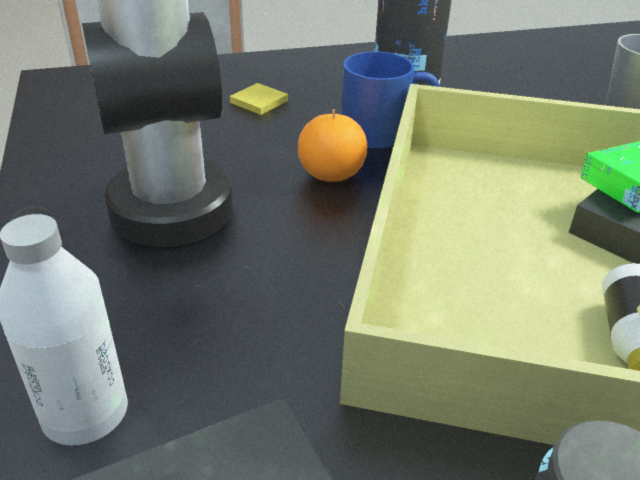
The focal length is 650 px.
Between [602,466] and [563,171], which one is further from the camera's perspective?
[563,171]

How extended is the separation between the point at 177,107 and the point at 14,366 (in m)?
0.241

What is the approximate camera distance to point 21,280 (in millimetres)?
369

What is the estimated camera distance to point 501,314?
547mm

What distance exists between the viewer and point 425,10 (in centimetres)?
75.6

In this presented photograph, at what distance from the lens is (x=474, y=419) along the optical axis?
45.2 centimetres

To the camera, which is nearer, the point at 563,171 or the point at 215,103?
the point at 215,103

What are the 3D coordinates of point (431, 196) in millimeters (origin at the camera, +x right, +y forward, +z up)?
(117, 687, 46)

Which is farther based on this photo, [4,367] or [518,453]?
[4,367]

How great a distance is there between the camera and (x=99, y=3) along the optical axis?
1.675ft

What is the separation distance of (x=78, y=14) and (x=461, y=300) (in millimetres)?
1220

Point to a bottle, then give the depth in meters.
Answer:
(59, 334), 0.380 meters

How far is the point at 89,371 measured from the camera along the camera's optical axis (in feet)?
1.341

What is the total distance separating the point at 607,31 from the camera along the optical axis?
1108 mm

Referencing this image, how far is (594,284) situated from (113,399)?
41.4cm

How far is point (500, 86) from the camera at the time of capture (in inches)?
36.19

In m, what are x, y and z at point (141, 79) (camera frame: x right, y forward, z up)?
(-0.143, 0.522, 0.129)

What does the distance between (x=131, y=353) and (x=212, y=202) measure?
0.552ft
